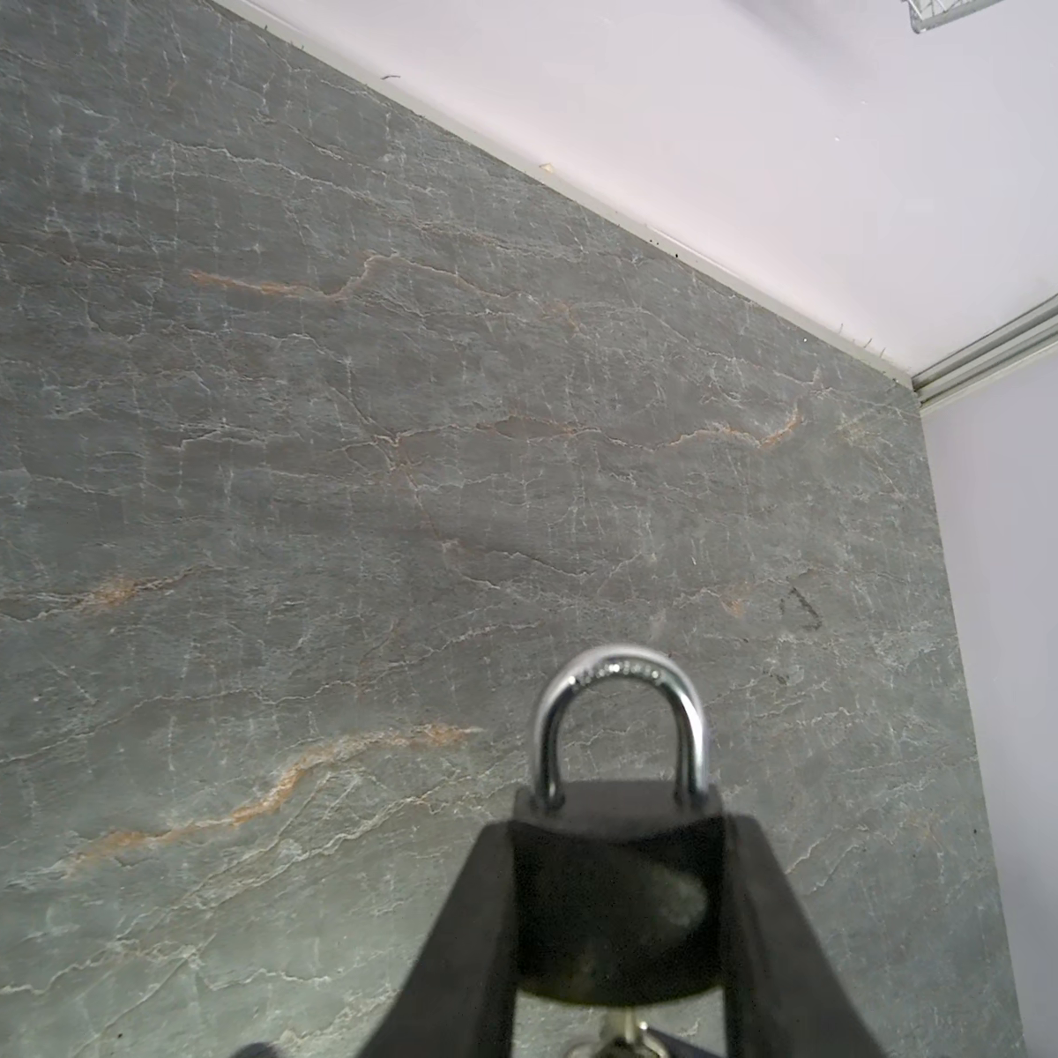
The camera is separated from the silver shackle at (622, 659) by 9 centimeters.
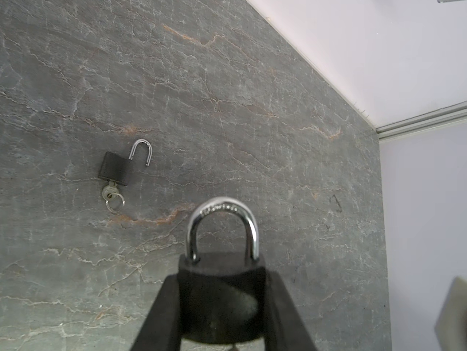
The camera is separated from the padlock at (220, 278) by 8 centimeters.
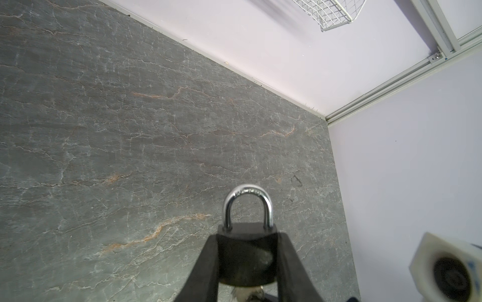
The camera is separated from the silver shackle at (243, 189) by 9 centimeters.
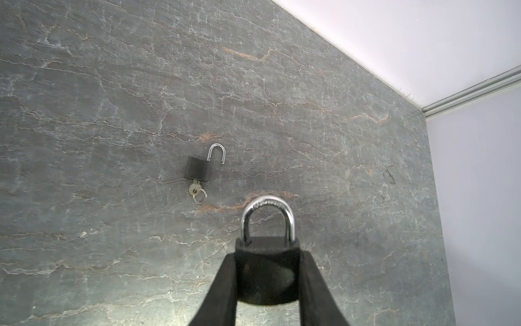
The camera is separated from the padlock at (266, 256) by 8 centimeters.
